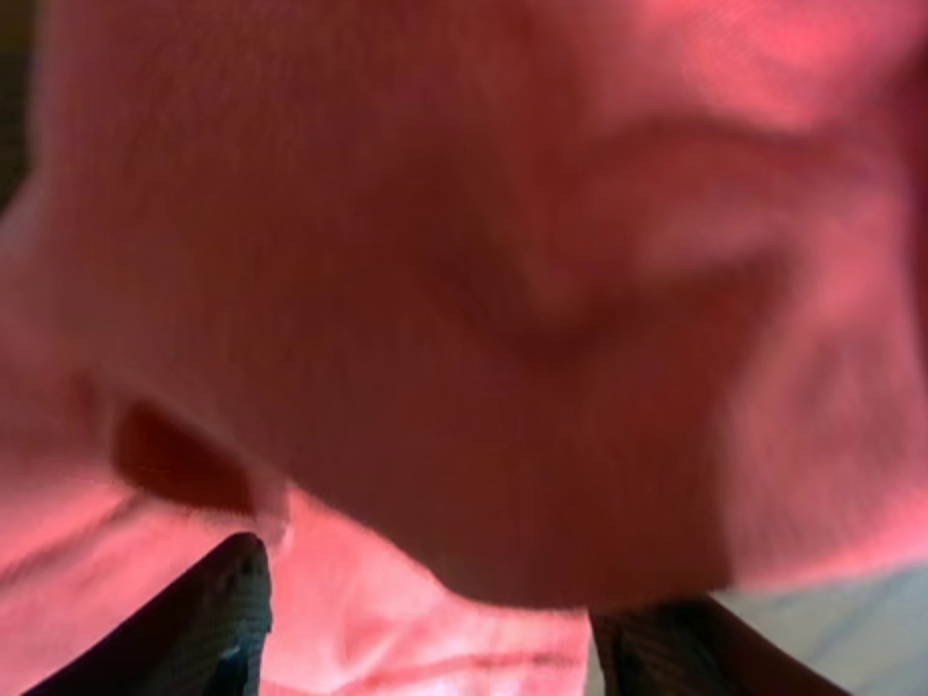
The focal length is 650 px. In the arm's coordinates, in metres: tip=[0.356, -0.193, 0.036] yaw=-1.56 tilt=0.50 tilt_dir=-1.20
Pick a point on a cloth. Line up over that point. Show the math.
Cloth: at (539, 263)
Spot straight below the gripper: (350, 472)
Offset right in the picture: about 0.043 m
Offset up in the picture: about 0.036 m
Picture right, in the arm's axes = (cos(yaw), sin(yaw)) = (cos(-1.56), sin(-1.56)) = (0.011, -1.000)
Picture up, in the arm's axes = (-sin(yaw), cos(yaw)) = (1.000, 0.011)
Move = offset right * picture right + offset up * picture up = 0.043 * (0.011, -1.000) + 0.036 * (1.000, 0.011) = (0.036, -0.043) m
Goal = tip + move = (0.356, -0.193) + (0.036, -0.043) = (0.392, -0.236) m
Length of the move = sqrt(0.036^2 + (-0.043)^2) = 0.056 m
Lined up to begin with (within 0.02 m)? 0.056 >= 0.02, so no
